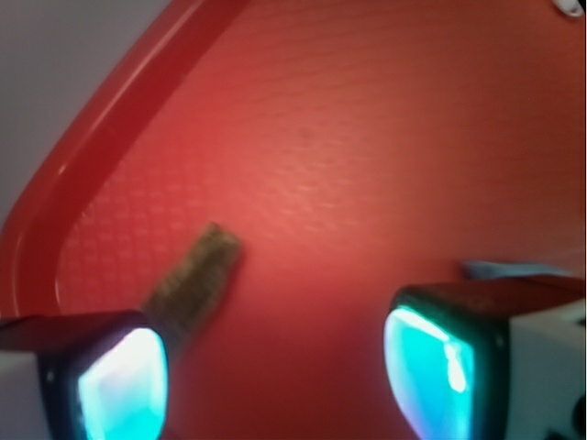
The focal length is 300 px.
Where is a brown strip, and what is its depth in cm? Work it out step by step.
Location: (194, 285)
Edges: (172, 269), (216, 307)
Size in pixels = sqrt((216 - 172)^2 + (307 - 269)^2) = 58 px
Actual size ≈ 2.4 cm
Distance from the camera = focal length * actual size / size in pixels = 300 * 2.4 / 58 = 12.4 cm
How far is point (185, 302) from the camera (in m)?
0.123
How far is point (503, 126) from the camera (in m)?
0.123
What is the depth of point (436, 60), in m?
0.127
